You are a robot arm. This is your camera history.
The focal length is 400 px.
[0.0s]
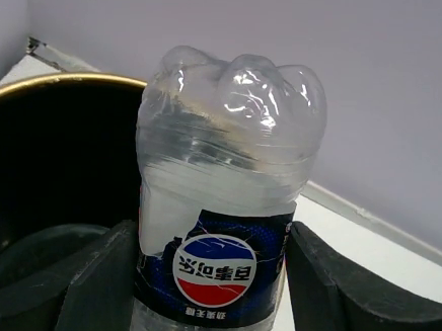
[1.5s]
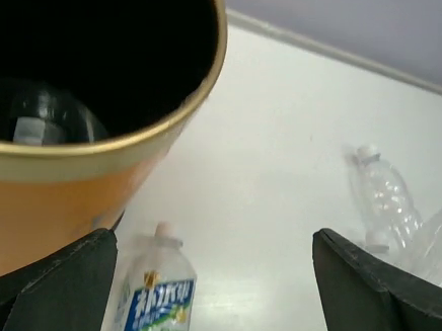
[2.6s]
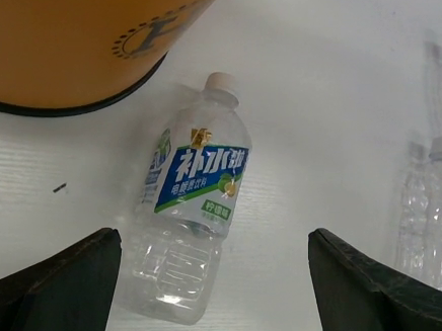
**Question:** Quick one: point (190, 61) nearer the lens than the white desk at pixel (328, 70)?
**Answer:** Yes

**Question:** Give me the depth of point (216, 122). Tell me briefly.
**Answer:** Estimated at 11.8 inches.

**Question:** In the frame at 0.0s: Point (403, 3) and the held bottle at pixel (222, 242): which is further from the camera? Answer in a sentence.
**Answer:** Point (403, 3), it's more distant.

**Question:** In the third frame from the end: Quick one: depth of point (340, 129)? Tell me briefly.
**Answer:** Somewhere near 23.1 inches.

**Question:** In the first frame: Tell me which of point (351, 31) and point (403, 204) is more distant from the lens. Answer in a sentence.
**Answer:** I'd go with point (403, 204).

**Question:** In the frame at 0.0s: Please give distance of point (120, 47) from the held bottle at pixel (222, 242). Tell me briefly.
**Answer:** About 20.9 inches.

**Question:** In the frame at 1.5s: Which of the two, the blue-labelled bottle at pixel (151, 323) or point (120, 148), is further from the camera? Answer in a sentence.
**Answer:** The blue-labelled bottle at pixel (151, 323) is more distant.

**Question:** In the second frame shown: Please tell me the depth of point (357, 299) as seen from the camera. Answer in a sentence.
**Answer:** Its depth is about 3.7 inches.

